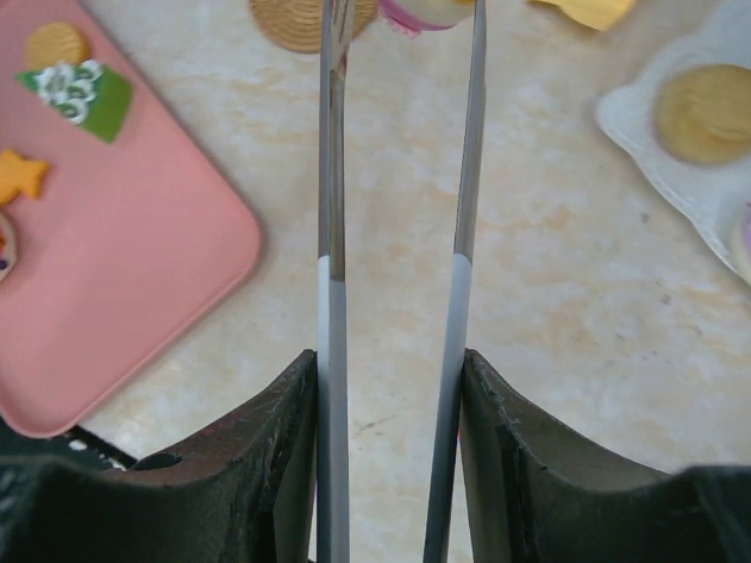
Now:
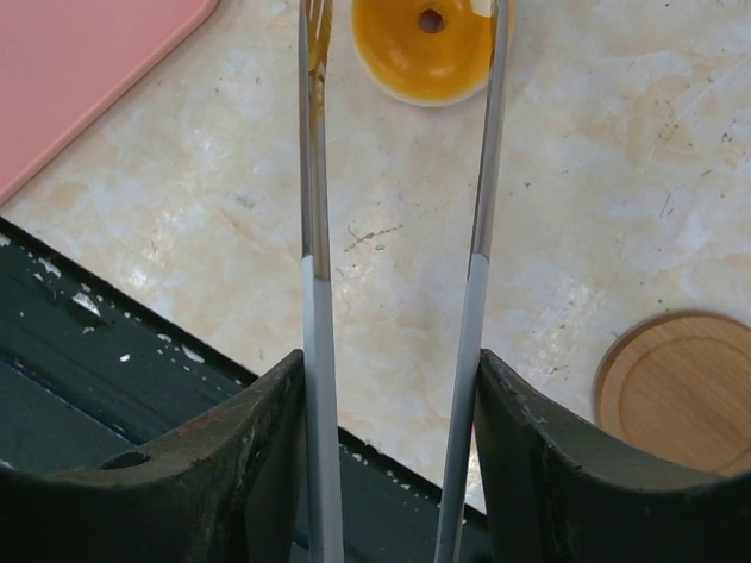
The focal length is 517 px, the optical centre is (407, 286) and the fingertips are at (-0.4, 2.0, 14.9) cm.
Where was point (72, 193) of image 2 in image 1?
[139, 405]
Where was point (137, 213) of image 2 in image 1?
[189, 417]
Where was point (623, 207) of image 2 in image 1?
[557, 392]
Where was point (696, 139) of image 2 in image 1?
[599, 339]
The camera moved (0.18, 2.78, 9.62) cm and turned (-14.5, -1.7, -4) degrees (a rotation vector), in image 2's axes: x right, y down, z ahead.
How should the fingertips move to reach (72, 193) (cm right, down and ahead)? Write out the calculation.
Match in image 1: (139, 405)
Lens distortion: small
Without the rotation = (139, 405) rotated by (14.5, 1.7, 4) degrees = (161, 254)
Parallax in x = 161 − 72 = 89 px
Pixels from centre = 161 − 407 = -246 px
Depth = (focal length × move right − pixels from centre × move ahead) ÷ parallax = (517 × 0.18 − (-246) × 9.62) ÷ 89 = (93.06 − (-2366.52)) ÷ 89 = 2459.58 ÷ 89 = 27.6 cm
Right of the camera ≈ -18.2 cm
Down from the camera ≈ -5.1 cm
From the fingertips = (right, down, depth) − fingertips = (-18.2, -5.1, 27.6) − (-0.4, 2.0, 14.9) = (-17.8, -7.1, 12.7) cm
Between the fingers? no
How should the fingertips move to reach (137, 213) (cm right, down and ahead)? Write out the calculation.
Match in image 1: (189, 417)
Lens distortion: small
Without the rotation = (189, 417) rotated by (14.5, 1.7, 4) degrees = (209, 269)
Parallax in x = 209 − 137 = 72 px
Pixels from centre = 209 − 407 = -198 px
Depth = (focal length × move right − pixels from centre × move ahead) ÷ parallax = (517 × 0.18 − (-198) × 9.62) ÷ 72 = (93.06 − (-1904.76)) ÷ 72 = 1997.82 ÷ 72 = 27.7 cm
Right of the camera ≈ -14.7 cm
Down from the camera ≈ -3.9 cm
From the fingertips = (right, down, depth) − fingertips = (-14.7, -3.9, 27.7) − (-0.4, 2.0, 14.9) = (-14.3, -5.9, 12.8) cm
Between the fingers? no
